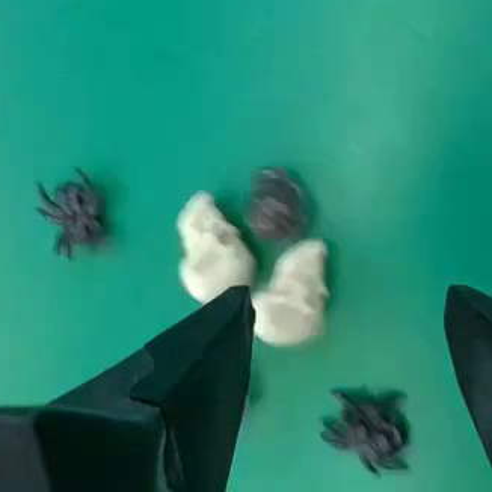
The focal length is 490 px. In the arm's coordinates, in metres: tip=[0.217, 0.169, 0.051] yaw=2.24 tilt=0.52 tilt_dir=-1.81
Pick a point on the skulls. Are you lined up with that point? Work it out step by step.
Skulls: pixel (212, 254)
Where the gripper would land: (371, 299)
Error right in the picture ≈ -0.041 m
Error up in the picture ≈ 0.012 m
Picture right, in the arm's axes = (cos(yaw), sin(yaw)) = (cos(2.24), sin(2.24)) = (-0.620, 0.784)
Picture up, in the arm's axes = (-sin(yaw), cos(yaw)) = (-0.784, -0.620)
Move = error right × picture right + error up × picture up = -0.041 × (-0.620, 0.784) + 0.012 × (-0.784, -0.620) = (0.016, -0.040) m
New position = tip + move = (0.217, 0.169) + (0.016, -0.040) = (0.233, 0.129) m
Distance to move = √(0.016² + (-0.040)²) = 0.043 m
Lined up (within 0.02 m)? 0.043 ≥ 0.02, so no
